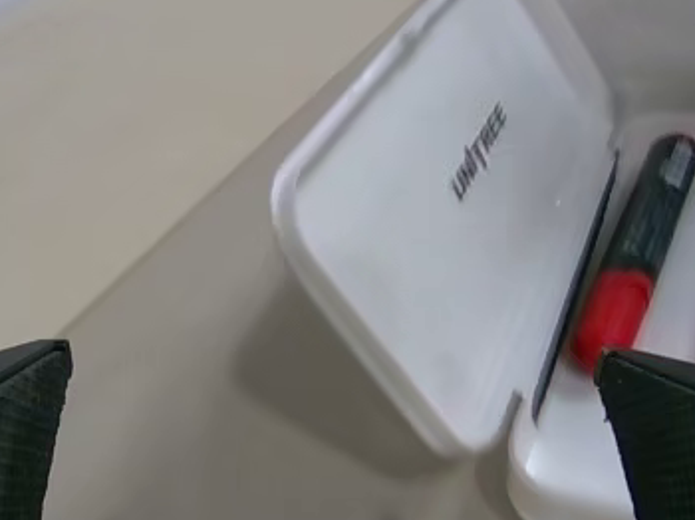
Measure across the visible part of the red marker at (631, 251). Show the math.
Actual size: about 1.7 cm
Endpoints: (611, 243), (662, 263)
Size in the image = sqrt((662 - 611)^2 + (263 - 243)^2) = 55 px
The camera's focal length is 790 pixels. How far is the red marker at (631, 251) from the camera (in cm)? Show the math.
Depth = focal length * actual size / size in the image = 790 * 1.7 / 55 = 24.4 cm
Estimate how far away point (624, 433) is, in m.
0.098
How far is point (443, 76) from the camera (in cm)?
24.1
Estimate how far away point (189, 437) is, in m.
0.245
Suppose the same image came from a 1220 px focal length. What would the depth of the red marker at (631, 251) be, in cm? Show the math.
Depth = focal length * actual size / size in the image = 1220 * 1.7 / 55 = 37.7 cm
